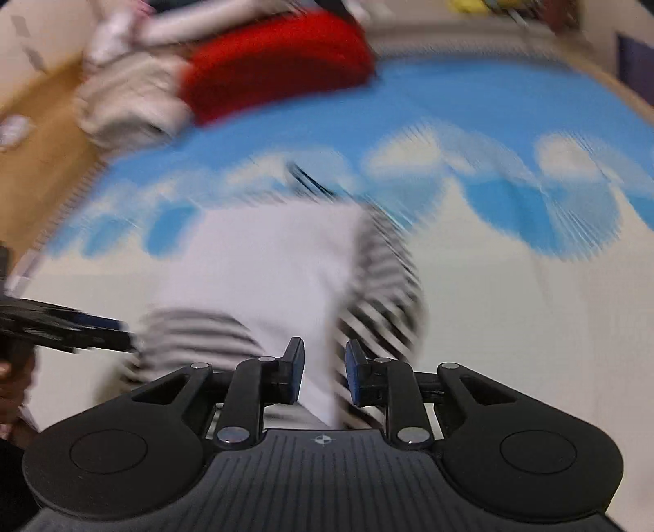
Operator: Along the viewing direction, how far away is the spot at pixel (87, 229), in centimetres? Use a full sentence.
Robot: From where the picture was taken, the spot at pixel (87, 229) is about 70.5 centimetres away.
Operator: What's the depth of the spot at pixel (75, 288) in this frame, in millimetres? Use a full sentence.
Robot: The spot at pixel (75, 288) lies at roughly 521 millimetres from the camera.
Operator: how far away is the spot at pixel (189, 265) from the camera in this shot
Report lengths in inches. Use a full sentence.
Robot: The spot at pixel (189, 265) lies at roughly 11.9 inches from the camera.
